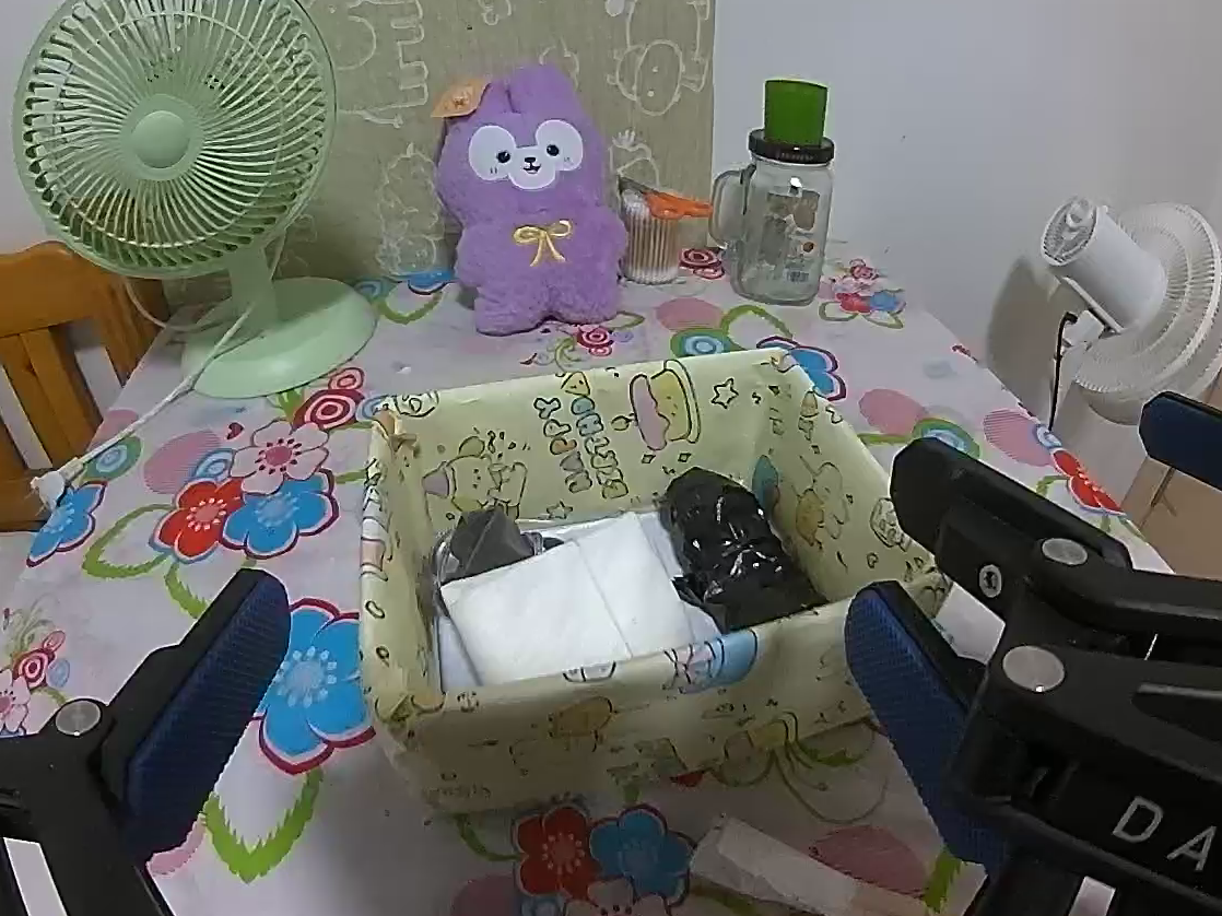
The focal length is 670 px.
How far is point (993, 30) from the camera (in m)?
0.57
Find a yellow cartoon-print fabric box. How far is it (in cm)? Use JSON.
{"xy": [557, 446], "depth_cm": 30.8}
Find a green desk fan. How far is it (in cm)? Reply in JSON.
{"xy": [175, 101], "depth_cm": 31.3}
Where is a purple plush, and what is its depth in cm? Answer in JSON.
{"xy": [521, 164], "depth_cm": 50.1}
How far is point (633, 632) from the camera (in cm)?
24.8
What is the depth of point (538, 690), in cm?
17.0
